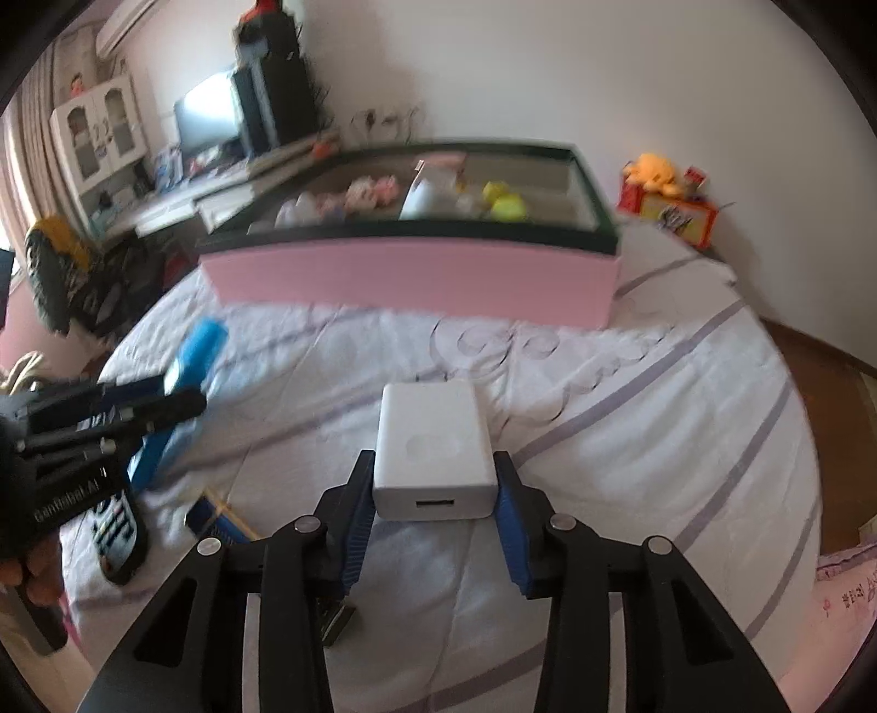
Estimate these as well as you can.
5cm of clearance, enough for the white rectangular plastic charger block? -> Yes
